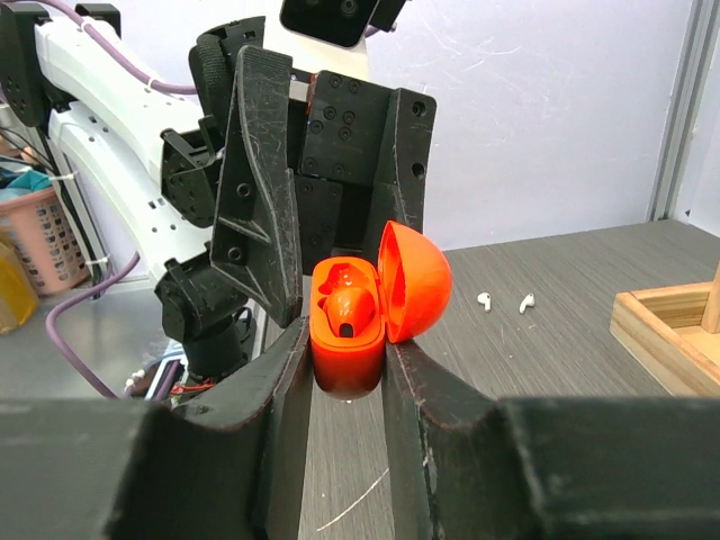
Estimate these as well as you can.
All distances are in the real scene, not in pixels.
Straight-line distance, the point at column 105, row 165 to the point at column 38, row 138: thirty-three centimetres.
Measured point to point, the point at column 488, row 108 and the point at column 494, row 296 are thirty-one centimetres apart.
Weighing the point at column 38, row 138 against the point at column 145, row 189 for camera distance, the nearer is the point at column 145, row 189.
